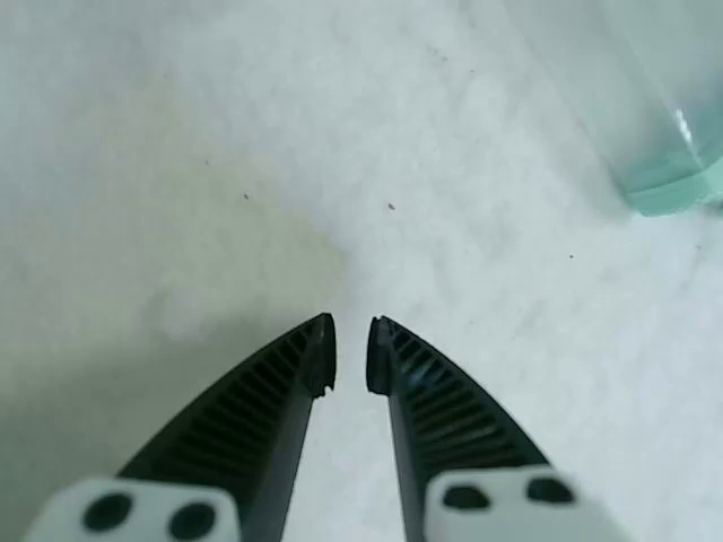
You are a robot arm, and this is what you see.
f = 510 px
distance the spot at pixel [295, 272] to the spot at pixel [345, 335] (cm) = 2.7
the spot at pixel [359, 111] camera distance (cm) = 17.3
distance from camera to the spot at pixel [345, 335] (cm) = 17.0
